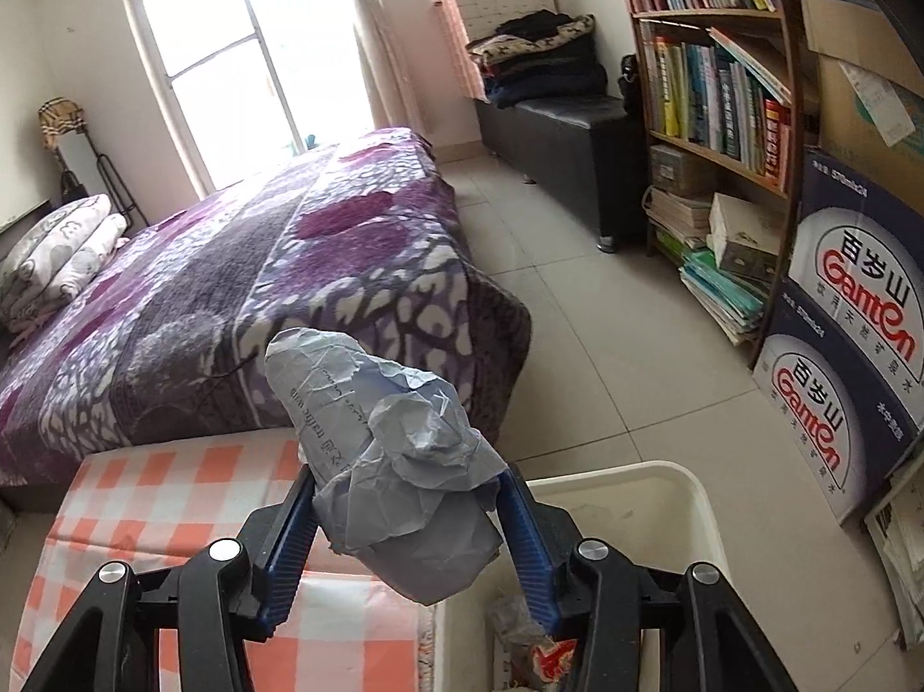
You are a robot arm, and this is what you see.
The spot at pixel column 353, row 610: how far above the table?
It's 0.0 inches up.
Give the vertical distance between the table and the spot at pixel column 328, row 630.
Its height is 0.0 inches.
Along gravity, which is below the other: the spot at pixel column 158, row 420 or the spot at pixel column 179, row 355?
It's the spot at pixel column 158, row 420.
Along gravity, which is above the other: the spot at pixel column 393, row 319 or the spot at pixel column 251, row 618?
The spot at pixel column 251, row 618 is higher.
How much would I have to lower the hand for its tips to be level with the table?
The drop is 7.4 inches.
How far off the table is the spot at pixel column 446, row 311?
It's 2.6 inches up.
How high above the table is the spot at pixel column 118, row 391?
Its height is 2.6 inches.
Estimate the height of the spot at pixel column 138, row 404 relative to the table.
It's 1.9 inches up.
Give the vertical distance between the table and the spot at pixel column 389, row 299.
Its height is 3.5 inches.
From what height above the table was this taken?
It's 11.8 inches up.
